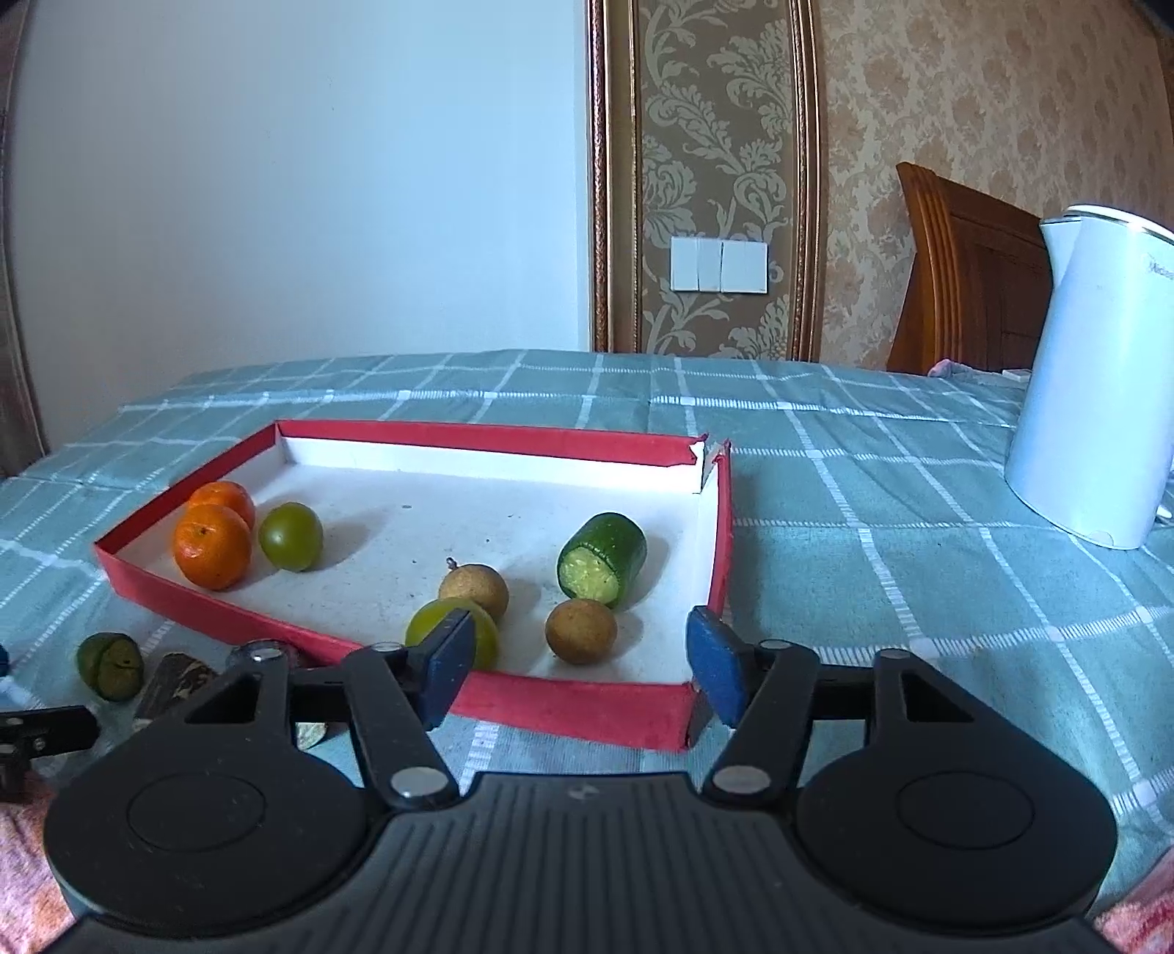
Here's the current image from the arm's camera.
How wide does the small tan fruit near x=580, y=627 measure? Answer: Roughly 2.6 centimeters.
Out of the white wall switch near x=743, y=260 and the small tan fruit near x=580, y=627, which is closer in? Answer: The small tan fruit.
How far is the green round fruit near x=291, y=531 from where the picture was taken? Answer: Roughly 24.0 centimeters.
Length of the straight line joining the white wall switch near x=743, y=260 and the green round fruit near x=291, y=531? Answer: Roughly 81.3 centimeters.
